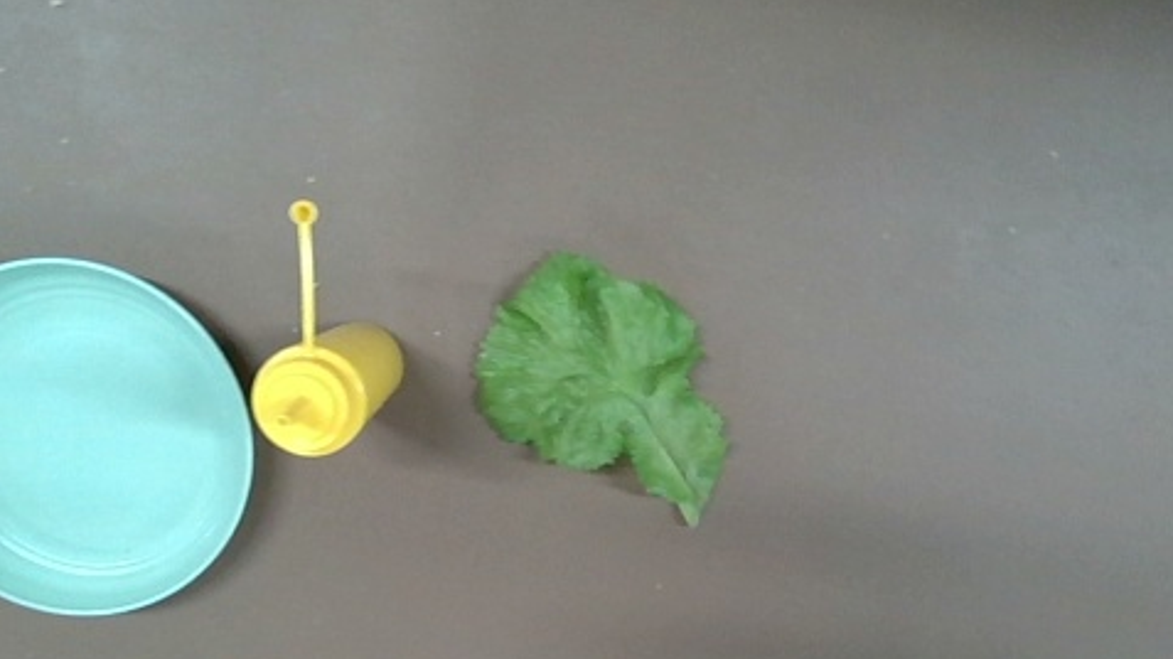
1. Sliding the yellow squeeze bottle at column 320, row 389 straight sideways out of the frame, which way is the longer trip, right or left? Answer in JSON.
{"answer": "right"}
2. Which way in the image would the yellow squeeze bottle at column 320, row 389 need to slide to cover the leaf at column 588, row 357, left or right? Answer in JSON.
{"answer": "right"}
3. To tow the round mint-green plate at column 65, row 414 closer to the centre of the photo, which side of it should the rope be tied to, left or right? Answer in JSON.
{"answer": "right"}
